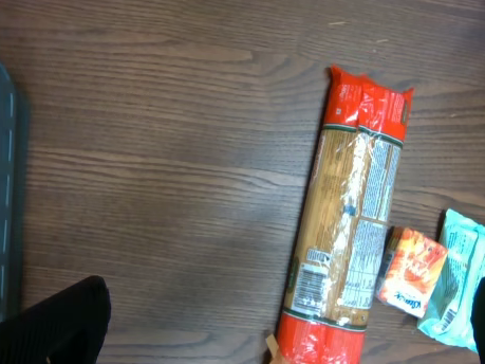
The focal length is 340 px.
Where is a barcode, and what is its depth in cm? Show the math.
Position in the image: (309, 294)
Opposite edges: (306, 312), (314, 267)
Size in pixels = √((314 - 306)² + (312 - 267)²) = 46 px
True size ≈ 4.1 cm
Distance = focal length · true size / size in pixels = 340 · 4.1 / 46 = 30.3 cm
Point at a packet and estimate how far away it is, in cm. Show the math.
Position in the image: (480, 248)
Opposite edges: (440, 342), (481, 225)
Size in pixels = √((481 - 440)² + (342 - 225)²) = 124 px
True size ≈ 12.5 cm
Distance = focal length · true size / size in pixels = 340 · 12.5 / 124 = 34.3 cm
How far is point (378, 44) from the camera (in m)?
0.379
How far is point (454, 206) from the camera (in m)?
0.374
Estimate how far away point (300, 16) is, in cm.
37.0
